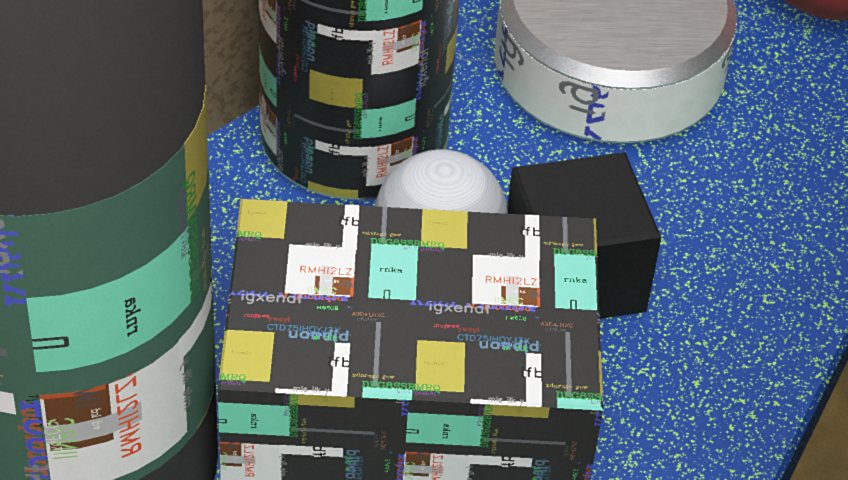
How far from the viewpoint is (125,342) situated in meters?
0.540

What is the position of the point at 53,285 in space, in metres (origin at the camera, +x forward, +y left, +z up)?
(0.514, 0.091, -0.011)

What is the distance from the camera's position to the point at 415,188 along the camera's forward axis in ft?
2.184

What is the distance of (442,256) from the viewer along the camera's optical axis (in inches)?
24.38

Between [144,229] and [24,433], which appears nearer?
[144,229]

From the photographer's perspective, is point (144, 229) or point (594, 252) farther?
point (594, 252)

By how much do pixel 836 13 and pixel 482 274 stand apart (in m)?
0.226

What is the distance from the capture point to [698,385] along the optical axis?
670 mm

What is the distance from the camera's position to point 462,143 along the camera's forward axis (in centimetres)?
73.9

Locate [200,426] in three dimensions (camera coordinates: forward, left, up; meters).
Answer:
(0.600, 0.064, -0.054)

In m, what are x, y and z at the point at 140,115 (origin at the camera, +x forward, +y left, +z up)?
(0.489, 0.066, 0.029)

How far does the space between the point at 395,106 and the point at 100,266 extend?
7.46 inches

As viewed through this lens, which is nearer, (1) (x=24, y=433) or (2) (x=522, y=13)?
(1) (x=24, y=433)

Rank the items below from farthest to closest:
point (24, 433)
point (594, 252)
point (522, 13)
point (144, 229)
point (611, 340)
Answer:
1. point (522, 13)
2. point (611, 340)
3. point (594, 252)
4. point (24, 433)
5. point (144, 229)

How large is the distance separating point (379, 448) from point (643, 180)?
0.179m

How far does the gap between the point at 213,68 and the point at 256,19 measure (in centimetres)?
2.2

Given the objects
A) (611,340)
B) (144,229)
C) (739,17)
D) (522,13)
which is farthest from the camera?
(739,17)

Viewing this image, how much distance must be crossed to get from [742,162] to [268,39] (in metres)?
0.178

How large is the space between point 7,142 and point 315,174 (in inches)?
9.36

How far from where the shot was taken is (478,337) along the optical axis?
1.964 feet

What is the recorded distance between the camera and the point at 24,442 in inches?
22.03

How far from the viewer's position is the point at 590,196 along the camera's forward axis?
67.1cm

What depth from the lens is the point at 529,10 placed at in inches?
28.98
